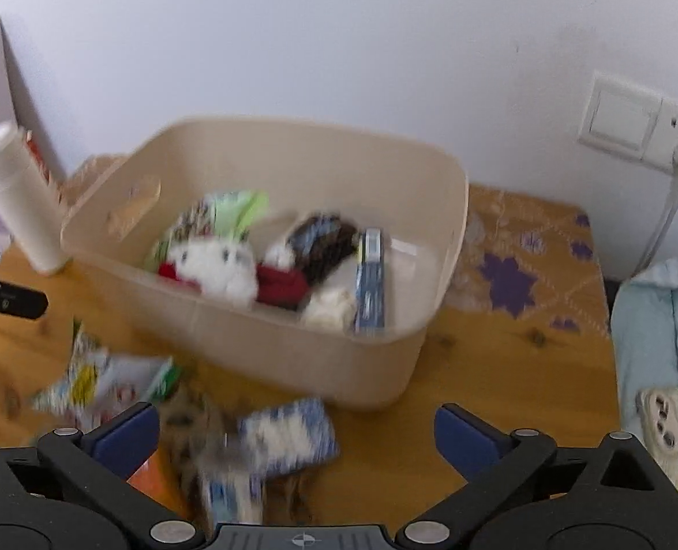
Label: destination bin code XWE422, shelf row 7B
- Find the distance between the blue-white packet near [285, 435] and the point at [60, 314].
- 0.278 m
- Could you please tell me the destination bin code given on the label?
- The destination bin code is XWE422.
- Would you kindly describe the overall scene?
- A large beige bin holding a fluffy white plush toy and several other items sits on a wooden surface against a pale wall. A few colorful packets lie in front of it, and a white cylindrical container stands to the left. Dark gripper jaws with blue pads are visible along the bottom edge.
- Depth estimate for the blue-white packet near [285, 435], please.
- 0.271 m
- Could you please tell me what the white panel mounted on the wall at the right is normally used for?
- Switching lights or power
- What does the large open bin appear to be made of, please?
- It appears to be made of smooth, molded plastic.
